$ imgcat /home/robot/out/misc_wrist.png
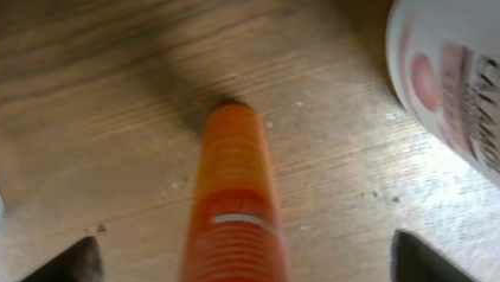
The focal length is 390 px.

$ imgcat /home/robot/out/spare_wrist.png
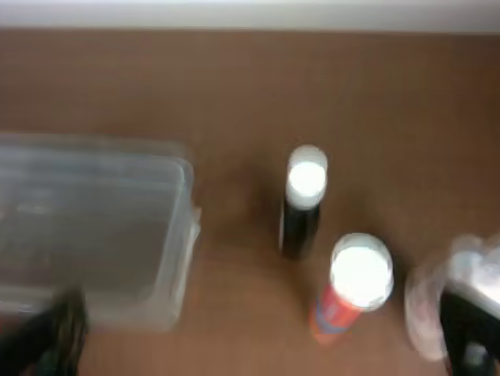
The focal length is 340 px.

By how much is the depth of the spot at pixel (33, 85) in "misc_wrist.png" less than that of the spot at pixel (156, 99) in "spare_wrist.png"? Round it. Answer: 31 cm
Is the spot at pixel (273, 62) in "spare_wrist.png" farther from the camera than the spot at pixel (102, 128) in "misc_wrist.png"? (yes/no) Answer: yes
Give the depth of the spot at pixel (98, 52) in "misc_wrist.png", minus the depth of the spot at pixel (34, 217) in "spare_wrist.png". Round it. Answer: -21 cm
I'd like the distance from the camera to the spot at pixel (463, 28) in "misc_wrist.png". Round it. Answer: 11 cm
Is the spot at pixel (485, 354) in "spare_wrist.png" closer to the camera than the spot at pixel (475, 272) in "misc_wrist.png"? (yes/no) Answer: yes
